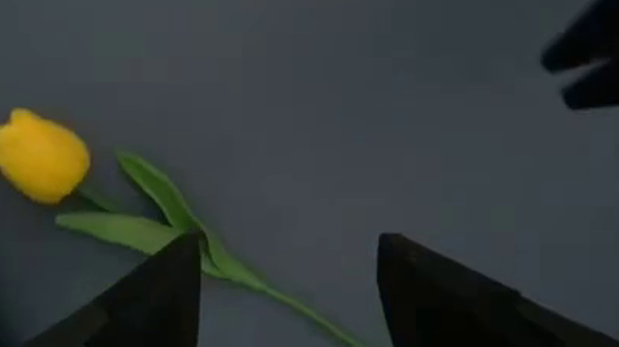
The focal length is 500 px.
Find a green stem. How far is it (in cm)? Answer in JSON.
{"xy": [298, 307], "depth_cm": 30.1}
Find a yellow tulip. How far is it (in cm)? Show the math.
Pixel: (41, 152)
Opposite edges: (8, 123), (74, 188)
Apparent size = sqrt((74 - 8)**2 + (188 - 123)**2) = 93 px
True size ~ 4.3 cm
Depth = focal length * true size / apparent size = 500 * 4.3 / 93 = 23.1 cm
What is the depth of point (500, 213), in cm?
33.9
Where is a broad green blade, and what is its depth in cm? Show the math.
Pixel: (143, 172)
Opposite edges: (125, 152), (245, 284)
Apparent size = sqrt((245 - 125)**2 + (284 - 152)**2) = 178 px
True size ~ 10.1 cm
Depth = focal length * true size / apparent size = 500 * 10.1 / 178 = 28.4 cm
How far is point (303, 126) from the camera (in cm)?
30.2
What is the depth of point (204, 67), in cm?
28.6
